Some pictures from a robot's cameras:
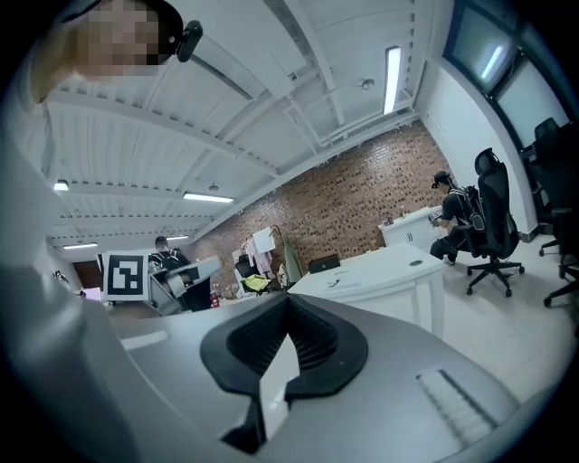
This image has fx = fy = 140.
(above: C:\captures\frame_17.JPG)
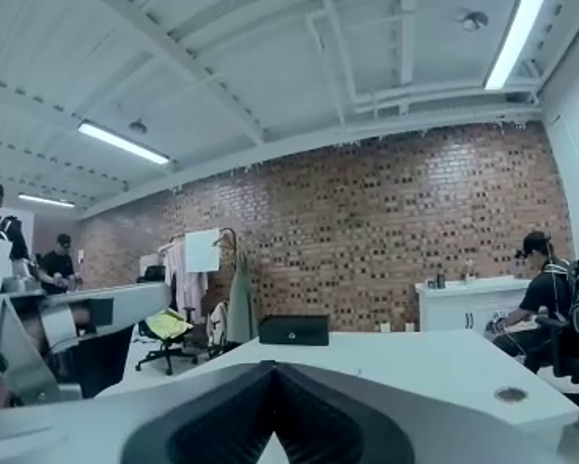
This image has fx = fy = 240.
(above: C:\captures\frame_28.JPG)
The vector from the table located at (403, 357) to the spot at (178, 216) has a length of twelve feet.
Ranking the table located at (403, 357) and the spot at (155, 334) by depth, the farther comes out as the spot at (155, 334).
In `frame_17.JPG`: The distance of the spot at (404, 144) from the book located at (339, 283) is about ten feet.
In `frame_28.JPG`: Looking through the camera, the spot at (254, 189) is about ten feet away.
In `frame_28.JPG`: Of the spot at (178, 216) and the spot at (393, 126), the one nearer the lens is the spot at (393, 126).
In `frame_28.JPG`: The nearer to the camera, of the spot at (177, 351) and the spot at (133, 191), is the spot at (177, 351).
